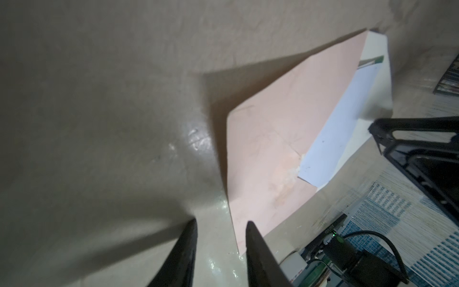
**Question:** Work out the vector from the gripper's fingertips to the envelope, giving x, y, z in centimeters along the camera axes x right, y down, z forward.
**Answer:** (3.3, -5.9, -0.2)

